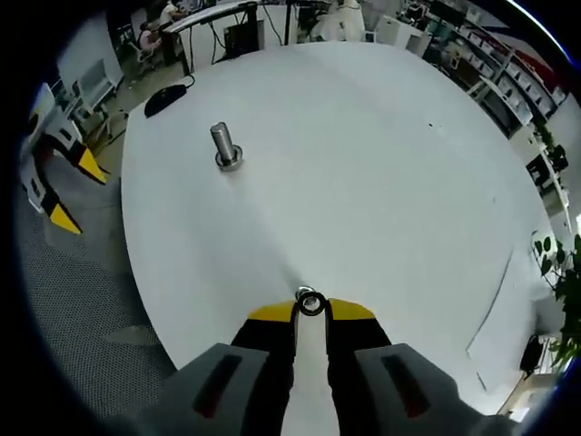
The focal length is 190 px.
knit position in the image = Not in view.
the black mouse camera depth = 28.7 centimeters.
